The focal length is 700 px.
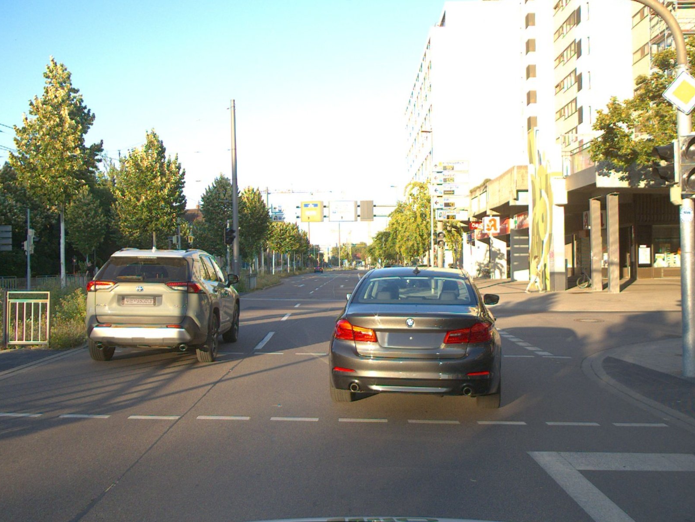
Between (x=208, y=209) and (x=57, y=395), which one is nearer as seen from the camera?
(x=57, y=395)

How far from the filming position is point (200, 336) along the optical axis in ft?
32.5

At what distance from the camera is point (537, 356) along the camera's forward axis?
11727 millimetres

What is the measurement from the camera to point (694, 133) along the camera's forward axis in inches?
977

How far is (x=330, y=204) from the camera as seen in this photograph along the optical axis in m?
68.2

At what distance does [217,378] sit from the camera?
30.3 feet

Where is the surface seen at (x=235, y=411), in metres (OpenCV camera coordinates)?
(-1.16, 1.48, 7.27)

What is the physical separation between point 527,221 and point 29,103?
1286 inches

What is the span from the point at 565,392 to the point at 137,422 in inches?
201

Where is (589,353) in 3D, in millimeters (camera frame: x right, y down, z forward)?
(4222, 1527, 12249)

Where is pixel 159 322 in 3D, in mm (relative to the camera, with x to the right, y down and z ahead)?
(-2596, 810, 9659)

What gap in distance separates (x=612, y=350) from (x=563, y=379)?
360 centimetres

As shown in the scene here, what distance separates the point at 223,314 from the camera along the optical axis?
1150cm

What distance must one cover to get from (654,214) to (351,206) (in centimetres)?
3237

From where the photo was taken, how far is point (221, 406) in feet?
24.8

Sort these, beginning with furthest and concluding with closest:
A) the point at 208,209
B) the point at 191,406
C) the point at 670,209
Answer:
the point at 208,209 > the point at 670,209 > the point at 191,406

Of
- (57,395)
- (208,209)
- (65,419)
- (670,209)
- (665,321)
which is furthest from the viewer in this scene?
(208,209)

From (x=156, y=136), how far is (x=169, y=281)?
64.8 feet

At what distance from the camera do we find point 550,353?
1202 centimetres

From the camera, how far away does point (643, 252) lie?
135 ft

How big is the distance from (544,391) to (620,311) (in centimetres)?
1401

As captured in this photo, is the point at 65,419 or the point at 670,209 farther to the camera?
the point at 670,209
